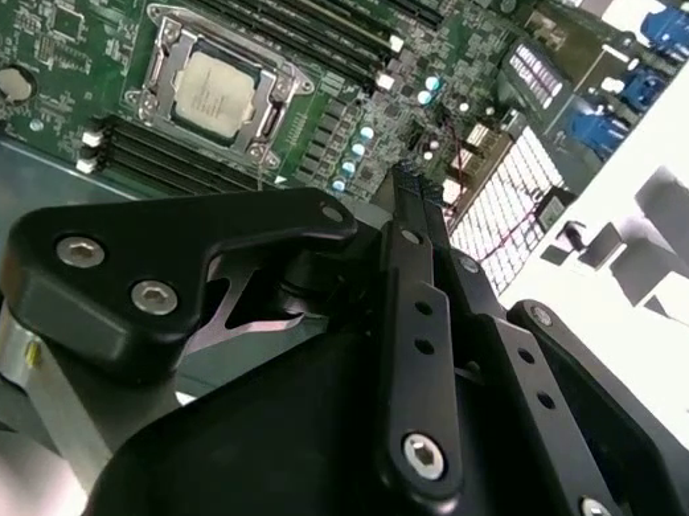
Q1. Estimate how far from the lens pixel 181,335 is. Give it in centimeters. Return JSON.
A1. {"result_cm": 7.2}

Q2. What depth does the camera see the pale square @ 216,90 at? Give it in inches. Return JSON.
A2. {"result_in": 12.2}

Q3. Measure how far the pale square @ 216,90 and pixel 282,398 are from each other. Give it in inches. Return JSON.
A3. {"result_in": 10.8}

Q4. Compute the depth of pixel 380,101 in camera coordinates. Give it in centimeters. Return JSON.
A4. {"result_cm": 31.3}

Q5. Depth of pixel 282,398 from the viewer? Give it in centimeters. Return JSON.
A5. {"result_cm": 7.3}

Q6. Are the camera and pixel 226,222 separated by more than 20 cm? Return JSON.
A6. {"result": false}

